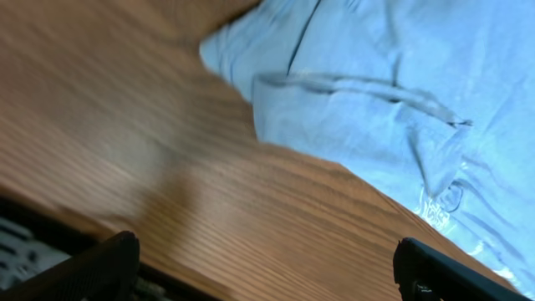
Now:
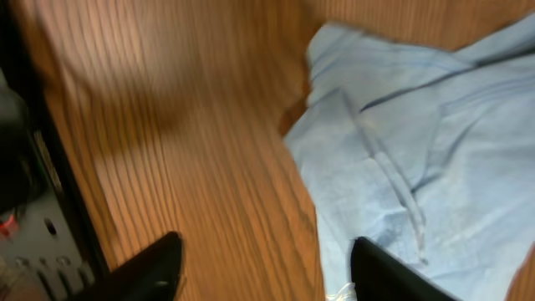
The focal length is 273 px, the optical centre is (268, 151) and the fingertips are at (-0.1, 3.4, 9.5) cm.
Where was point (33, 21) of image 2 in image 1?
[57, 209]
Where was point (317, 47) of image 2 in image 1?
[210, 61]
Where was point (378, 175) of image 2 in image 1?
[353, 97]
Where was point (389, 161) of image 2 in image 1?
[351, 81]
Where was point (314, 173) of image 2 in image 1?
[305, 141]
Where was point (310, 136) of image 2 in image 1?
[272, 121]
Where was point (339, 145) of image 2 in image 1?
[300, 107]
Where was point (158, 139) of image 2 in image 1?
[189, 211]
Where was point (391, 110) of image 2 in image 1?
[310, 48]
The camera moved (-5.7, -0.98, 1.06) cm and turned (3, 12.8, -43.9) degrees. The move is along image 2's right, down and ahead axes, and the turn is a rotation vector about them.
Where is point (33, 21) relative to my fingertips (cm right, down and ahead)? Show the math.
In image 1: (57, 209)
Lens distortion: small
Without the rotation = (57, 209) rotated by (-3, -12.8, 43.9) degrees = (-37, 10)
Shift in x = -37 − 33 = -70 px
Pixels from centre = -37 − 268 = -305 px
Depth = (focal length × move right − pixels from centre × move ahead) / shift = (273 × (-5.7) − (-305) × 1.06) / (-70) = (-1556.1 − (-323.3)) / (-70) = -1232.8 / (-70) = 17.6 cm
Right of the camera ≈ -15.4 cm
Down from the camera ≈ -8.6 cm
From the fingertips = (right, down, depth) − fingertips = (-15.4, -8.6, 17.6) − (-0.1, 3.4, 9.5) = (-15.3, -12.0, 8.1) cm
Is that point where the fingertips would close? no
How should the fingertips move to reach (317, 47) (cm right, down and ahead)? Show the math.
In image 1: (210, 61)
Lens distortion: small
Without the rotation = (210, 61) rotated by (-3, -12.8, 43.9) degrees = (228, 34)
Shift in x = 228 − 317 = -89 px
Pixels from centre = 228 − 268 = -40 px
Depth = (focal length × move right − pixels from centre × move ahead) / shift = (273 × (-5.7) − (-40) × 1.06) / (-89) = (-1556.1 − (-42.4)) / (-89) = -1513.7 / (-89) = 17.0 cm
Right of the camera = (x − centre x) × depth / focal length = (317 − 268) × 17.0 / 273 = 3.1 cm
Down from the camera = (y − centre y) × depth / focal length = (47 − 151) × 17.0 / 273 = -6.5 cm
From the fingertips = (right, down, depth) − fingertips = (3.1, -6.5, 17.0) − (-0.1, 3.4, 9.5) = (3.2, -9.9, 7.5) cm
Is that point where the fingertips would close? no
